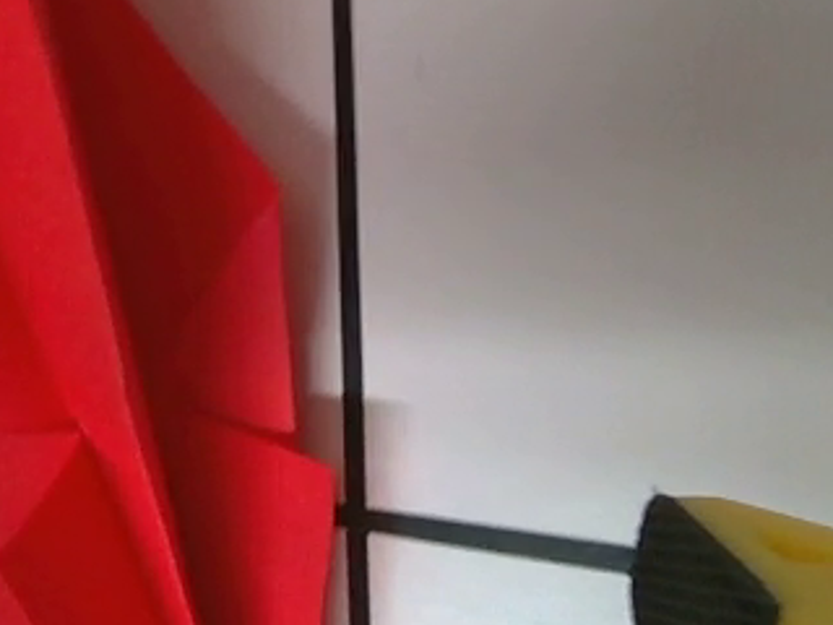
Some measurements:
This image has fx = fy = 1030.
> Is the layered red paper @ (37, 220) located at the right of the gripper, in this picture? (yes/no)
No.
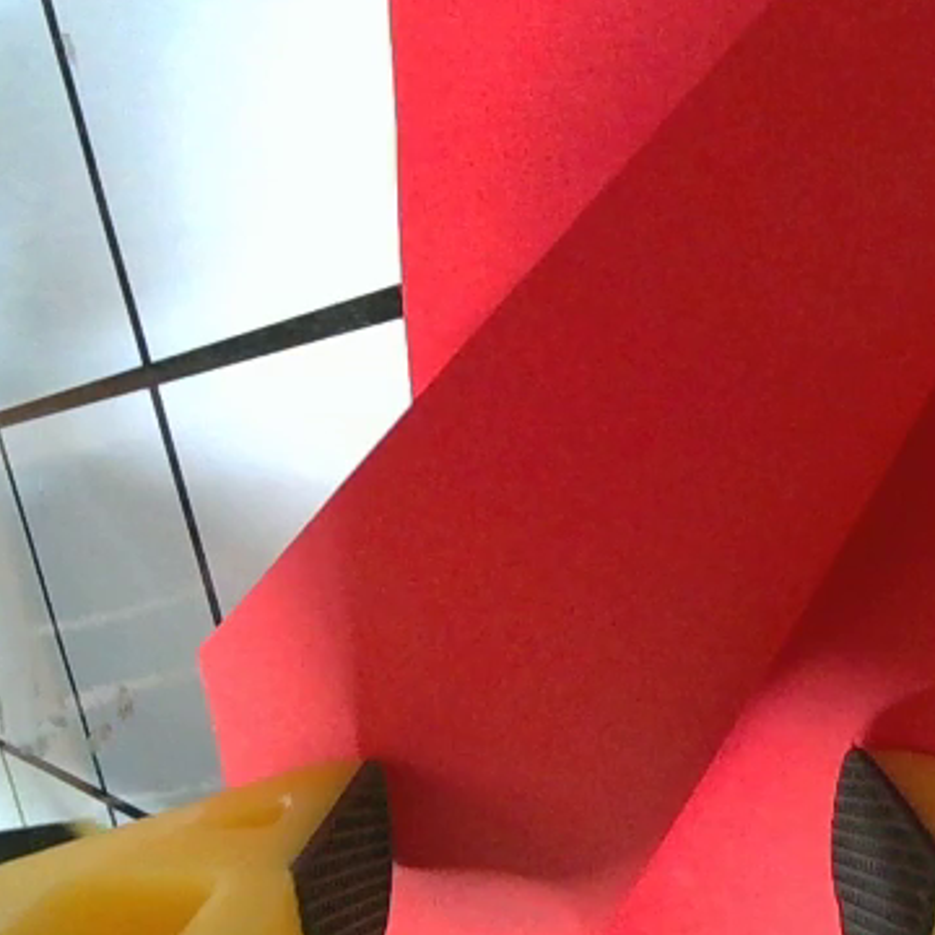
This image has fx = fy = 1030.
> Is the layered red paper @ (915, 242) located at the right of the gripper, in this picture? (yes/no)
Yes.
